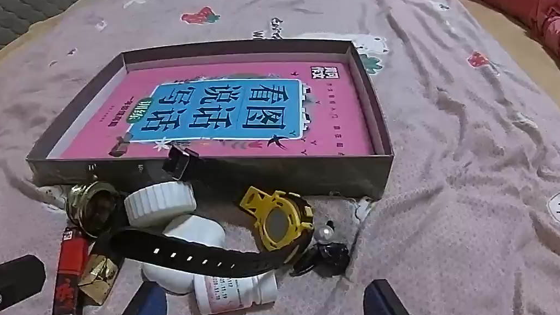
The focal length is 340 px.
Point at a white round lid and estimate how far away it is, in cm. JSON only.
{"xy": [160, 202], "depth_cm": 20.9}
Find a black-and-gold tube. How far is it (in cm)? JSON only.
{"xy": [100, 271], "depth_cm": 19.7}
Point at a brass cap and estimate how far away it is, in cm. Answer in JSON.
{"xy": [95, 204], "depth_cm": 23.0}
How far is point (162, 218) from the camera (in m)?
0.220
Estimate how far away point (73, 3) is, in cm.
80.8
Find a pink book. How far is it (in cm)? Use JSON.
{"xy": [237, 116], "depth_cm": 31.1}
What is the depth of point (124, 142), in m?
0.295
